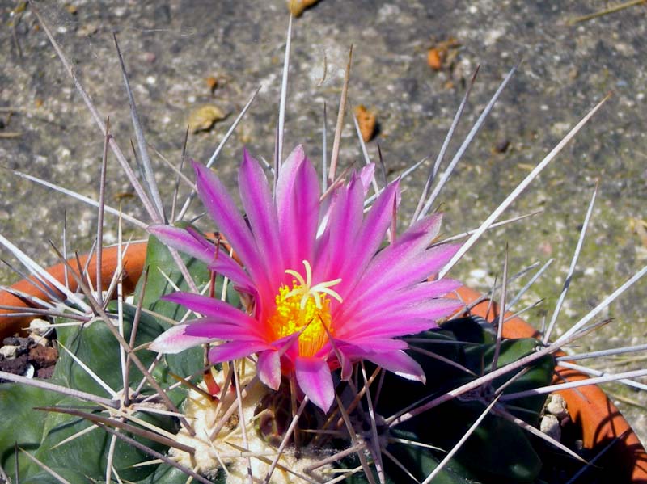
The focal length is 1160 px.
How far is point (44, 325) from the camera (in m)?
0.355
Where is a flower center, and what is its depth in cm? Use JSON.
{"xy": [304, 311], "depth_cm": 25.4}
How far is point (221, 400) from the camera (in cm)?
24.5
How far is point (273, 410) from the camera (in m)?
0.246
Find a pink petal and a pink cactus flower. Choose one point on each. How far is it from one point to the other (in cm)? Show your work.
Pink petal: pixel (260, 214), depth ≈ 24.3 cm
Pink cactus flower: pixel (311, 277), depth ≈ 25.5 cm
Difference across the image ≈ 1.7 cm
Depth difference = 25.5 - 24.3 = 1.2 cm
Straight-line distance = √(difference across the image² + depth difference²) = √(1.7² + 1.2²) = 2.1 cm
